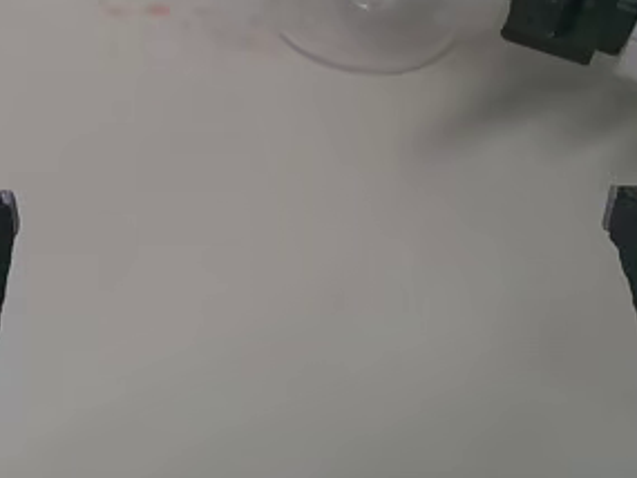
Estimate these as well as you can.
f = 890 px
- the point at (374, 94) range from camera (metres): 0.290
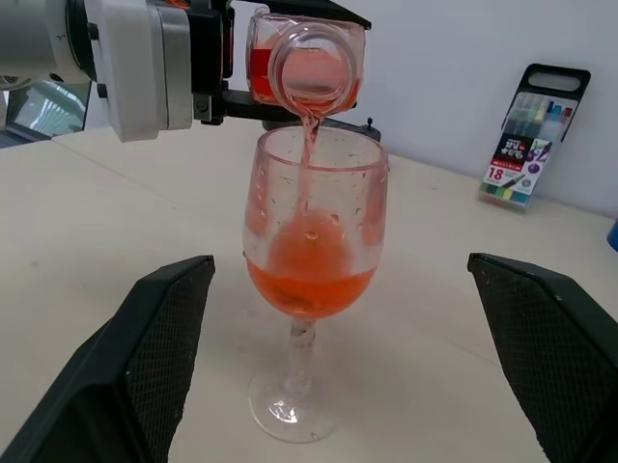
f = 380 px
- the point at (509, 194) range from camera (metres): 0.520
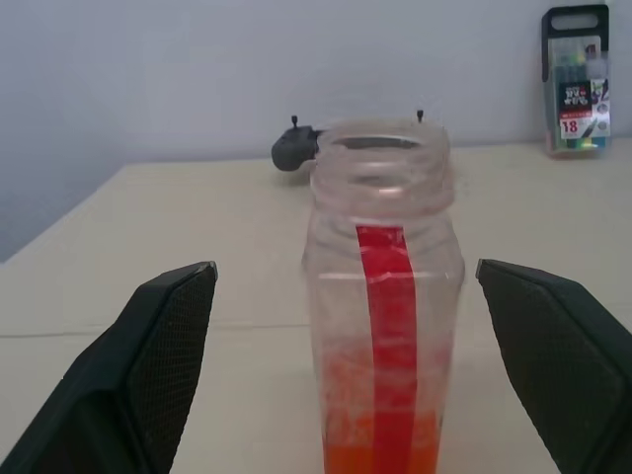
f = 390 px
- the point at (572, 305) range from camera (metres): 0.070
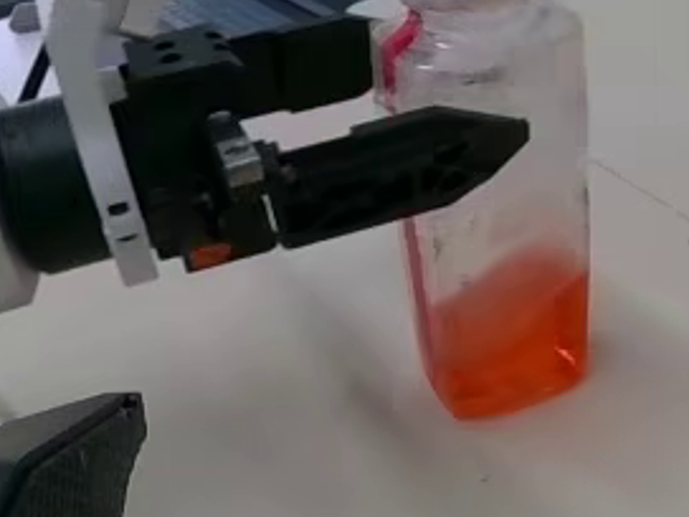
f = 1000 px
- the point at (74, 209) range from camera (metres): 0.278
